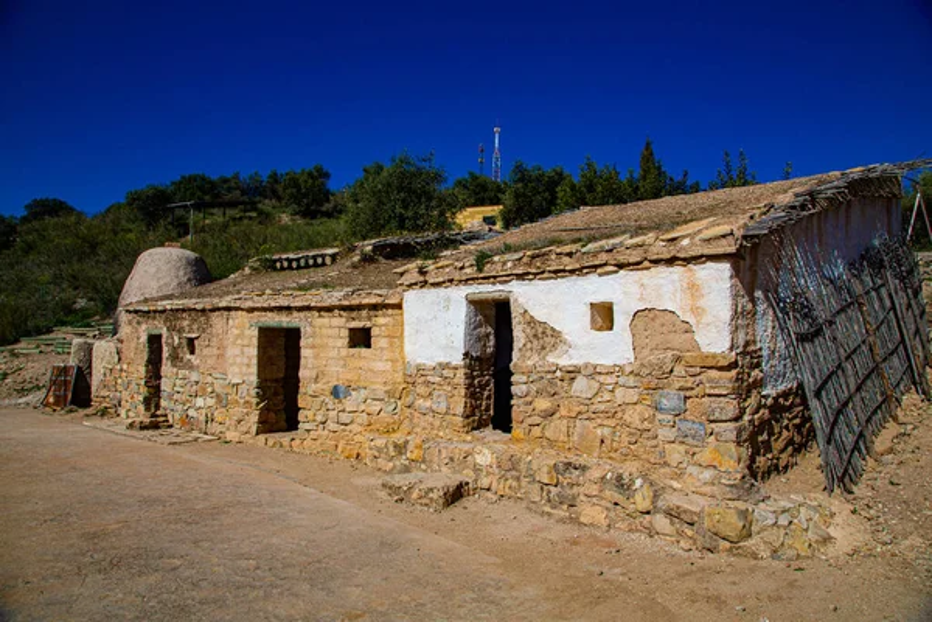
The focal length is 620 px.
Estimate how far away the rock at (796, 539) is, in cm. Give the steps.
Edges: (795, 523), (795, 560)
Actual size: about 29.5 cm
Size in pixels = 560 - 523 = 37 px
Depth = focal length * actual size / size in pixels = 620 * 29.5 / 37 = 494.3 cm
